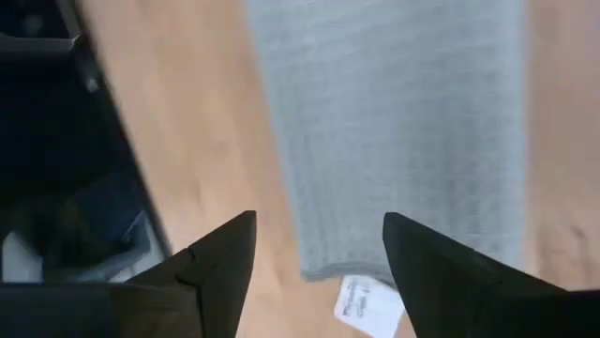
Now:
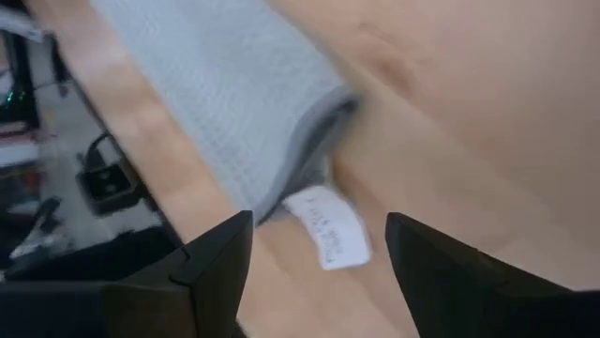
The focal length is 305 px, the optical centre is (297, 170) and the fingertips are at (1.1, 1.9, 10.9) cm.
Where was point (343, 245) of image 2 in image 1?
[367, 312]
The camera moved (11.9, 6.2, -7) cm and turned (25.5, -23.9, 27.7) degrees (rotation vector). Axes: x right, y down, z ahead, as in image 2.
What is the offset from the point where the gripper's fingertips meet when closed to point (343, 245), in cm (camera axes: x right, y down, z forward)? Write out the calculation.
Match in image 1: (367, 312)
Lens distortion: small
Without the rotation = (367, 312) rotated by (-25.5, 23.9, -27.7) degrees = (773, 490)
Disparity in x = 773 - 343 = 430 px
Pixels from centre = 773 - 297 = 476 px
Depth = (focal length × move right - pixels from centre × move ahead) / disparity = (305 × 11.9 - 476 × (-7)) / 430 = (3629.5 - (-3332)) / 430 = 6961.5 / 430 = 16.2 cm
Right of the camera = (x - centre x) × depth / focal length = (343 - 297) × 16.2 / 305 = 2.4 cm
Down from the camera = (y - centre y) × depth / focal length = (245 - 170) × 16.2 / 305 = 4.0 cm
From the fingertips = (right, down, depth) - fingertips = (2.4, 4.0, 16.2) - (1.1, 1.9, 10.9) = (1.3, 2.1, 5.3) cm
Would closing now pinch that exact spot? no
